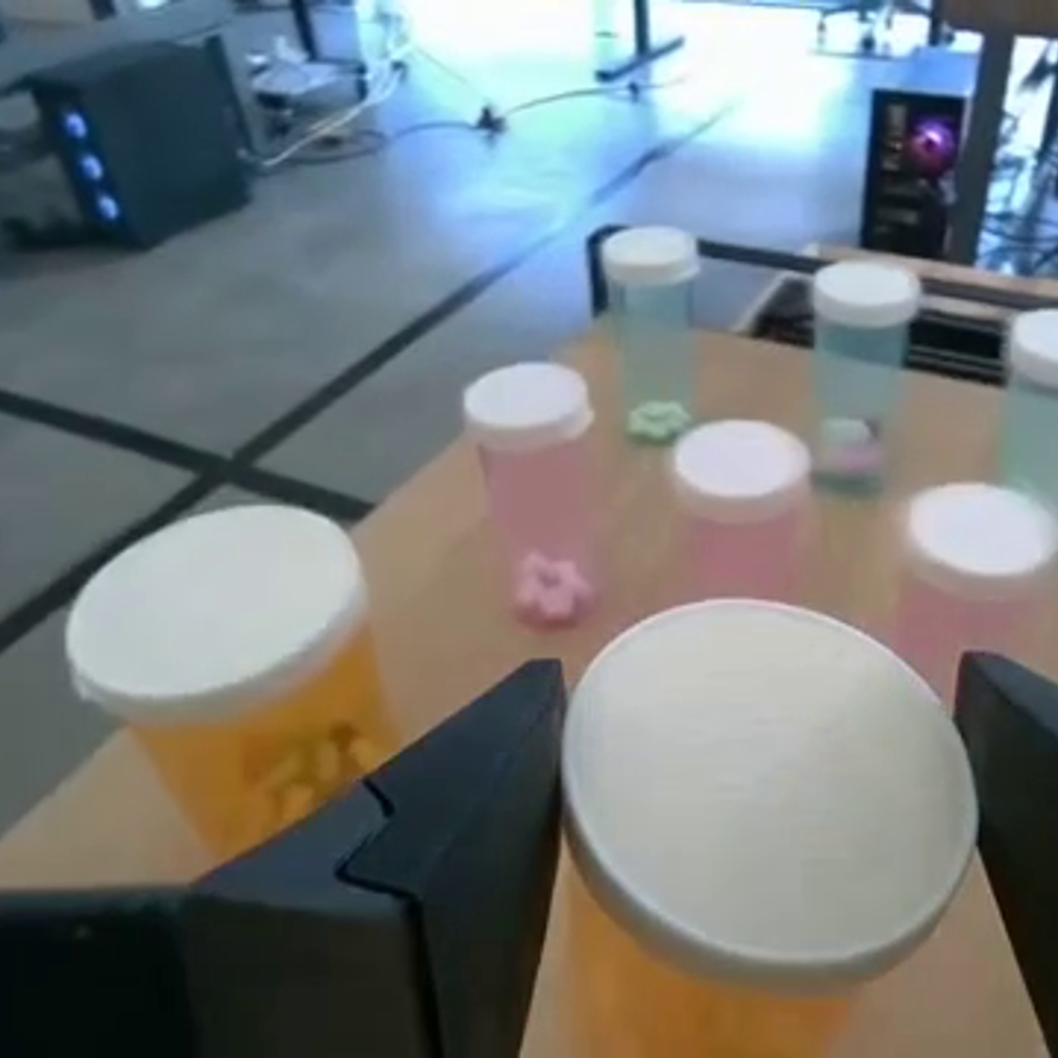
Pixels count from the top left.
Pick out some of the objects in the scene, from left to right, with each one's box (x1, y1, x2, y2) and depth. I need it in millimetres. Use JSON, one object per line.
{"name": "black computer tower", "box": [29, 44, 250, 247], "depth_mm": 2780}
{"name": "pink pill bottle", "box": [464, 364, 600, 629], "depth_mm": 200}
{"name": "pink flower", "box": [514, 553, 594, 626], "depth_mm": 234}
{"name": "green flower", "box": [626, 400, 694, 444], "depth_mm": 298}
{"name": "pink pill bottle", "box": [670, 420, 811, 602], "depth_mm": 179}
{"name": "pink flower", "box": [823, 441, 882, 476], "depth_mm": 272}
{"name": "black computer tower", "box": [858, 47, 979, 259], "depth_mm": 2318}

